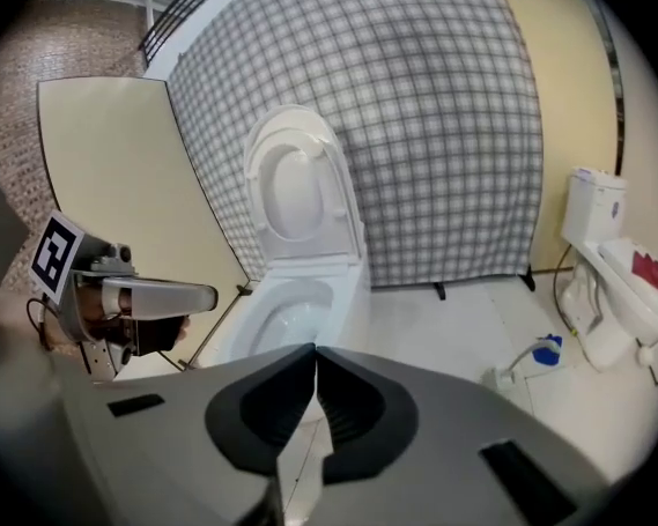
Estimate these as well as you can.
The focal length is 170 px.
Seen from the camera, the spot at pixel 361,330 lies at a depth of 22.7 in.
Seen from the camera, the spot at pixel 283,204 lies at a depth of 23.9 in.
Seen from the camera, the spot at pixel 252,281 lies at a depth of 56.7 in.
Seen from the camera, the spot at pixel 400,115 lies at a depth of 20.0 in.
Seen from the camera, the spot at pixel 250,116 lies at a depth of 24.5 in.
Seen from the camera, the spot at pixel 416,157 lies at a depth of 23.1 in.
